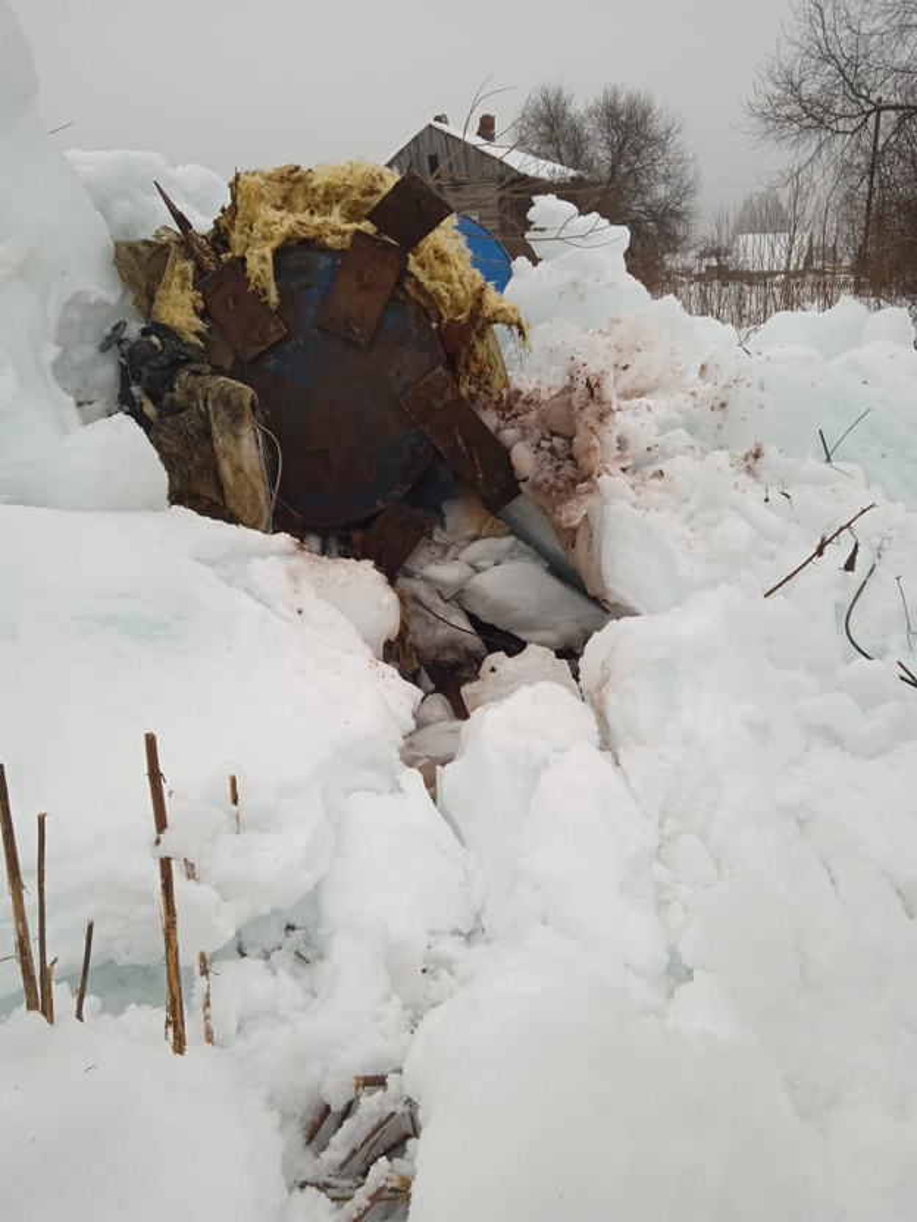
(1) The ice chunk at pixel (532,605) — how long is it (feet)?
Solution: 1.0
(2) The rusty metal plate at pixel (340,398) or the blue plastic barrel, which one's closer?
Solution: rusty metal plate
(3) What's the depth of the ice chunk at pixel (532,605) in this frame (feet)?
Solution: 6.0
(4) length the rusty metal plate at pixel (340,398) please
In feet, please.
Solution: 2.0
